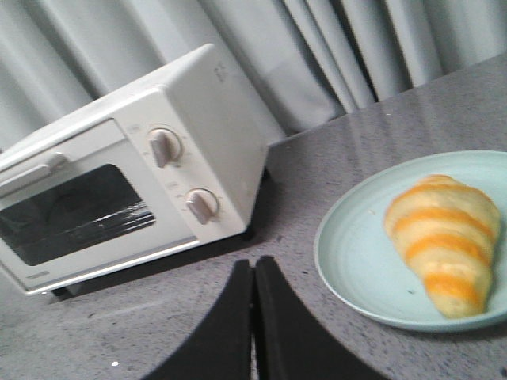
Prompt: Which side should I shove the pale green plate @ (356, 261) from, left or right, so it slides out of the frame across the closer side edge?
Response: left

Prompt: The bread @ (444, 237) lands on which side, right or left, if the image is flipped side-to-side?
Response: left

Prompt: If the gripper's shell got scuffed by the bread @ (444, 237), which side, right or left in the camera's view, would the scuff most likely be on?
Response: right

